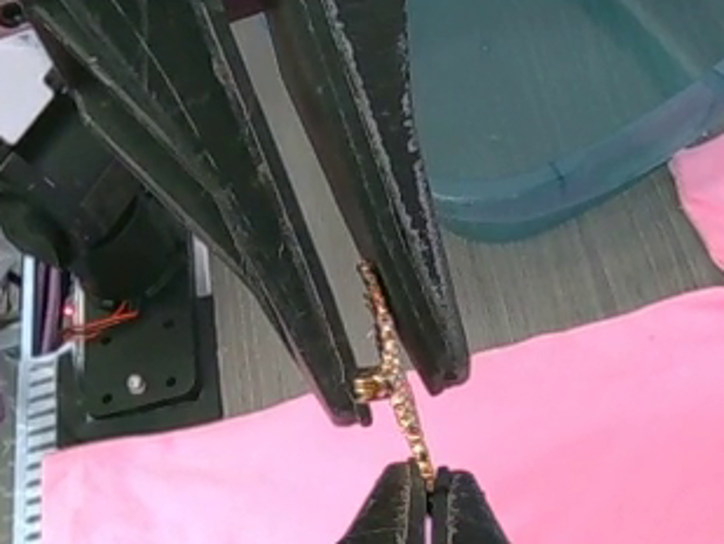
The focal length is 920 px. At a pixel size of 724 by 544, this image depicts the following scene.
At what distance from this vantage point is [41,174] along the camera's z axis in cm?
47.4

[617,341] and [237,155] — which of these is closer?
[237,155]

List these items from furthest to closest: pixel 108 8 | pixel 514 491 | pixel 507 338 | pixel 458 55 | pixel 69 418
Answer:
pixel 458 55, pixel 69 418, pixel 507 338, pixel 514 491, pixel 108 8

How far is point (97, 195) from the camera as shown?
49.4cm

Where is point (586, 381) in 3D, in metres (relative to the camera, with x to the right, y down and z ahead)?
(0.121, 0.059, 0.481)

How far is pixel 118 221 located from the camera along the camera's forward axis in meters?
0.524

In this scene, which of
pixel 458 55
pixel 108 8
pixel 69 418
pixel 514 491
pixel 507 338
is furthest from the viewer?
pixel 458 55

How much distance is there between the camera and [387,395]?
0.135 meters

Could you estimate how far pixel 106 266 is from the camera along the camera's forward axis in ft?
1.781

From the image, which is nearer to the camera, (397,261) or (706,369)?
(397,261)

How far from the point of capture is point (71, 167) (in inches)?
19.00

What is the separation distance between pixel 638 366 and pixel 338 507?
17.6 cm

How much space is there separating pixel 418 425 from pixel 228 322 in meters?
0.435

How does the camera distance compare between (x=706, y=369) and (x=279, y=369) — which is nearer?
(x=706, y=369)

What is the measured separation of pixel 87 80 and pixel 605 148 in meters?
0.339

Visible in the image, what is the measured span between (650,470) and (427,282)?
0.352 meters

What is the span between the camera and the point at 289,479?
0.496 meters

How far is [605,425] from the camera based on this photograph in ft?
1.522

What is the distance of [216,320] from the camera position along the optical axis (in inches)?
22.37

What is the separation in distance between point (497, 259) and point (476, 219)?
0.063 metres

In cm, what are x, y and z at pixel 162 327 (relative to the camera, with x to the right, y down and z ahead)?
(-11.9, 3.5, 56.5)

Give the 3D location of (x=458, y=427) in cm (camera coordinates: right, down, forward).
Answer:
(5.2, 8.4, 48.6)

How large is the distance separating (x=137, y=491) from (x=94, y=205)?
15.7cm
